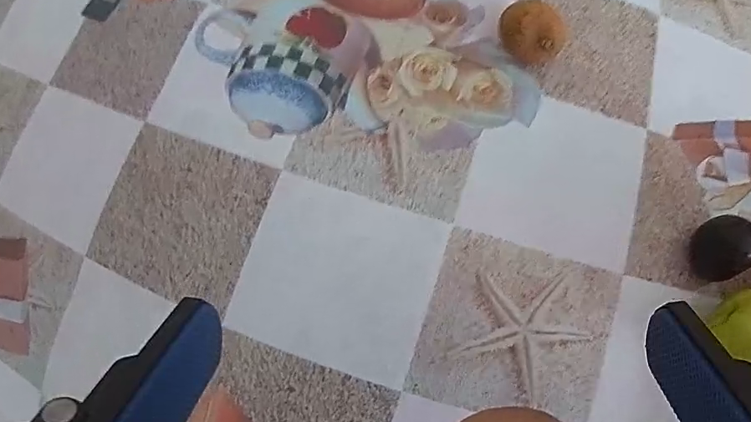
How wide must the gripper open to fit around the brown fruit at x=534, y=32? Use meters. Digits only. 0.026
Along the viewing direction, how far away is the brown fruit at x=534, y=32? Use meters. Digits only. 0.188
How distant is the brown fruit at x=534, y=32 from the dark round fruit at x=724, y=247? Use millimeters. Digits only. 107
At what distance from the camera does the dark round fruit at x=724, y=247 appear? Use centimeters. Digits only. 16.1
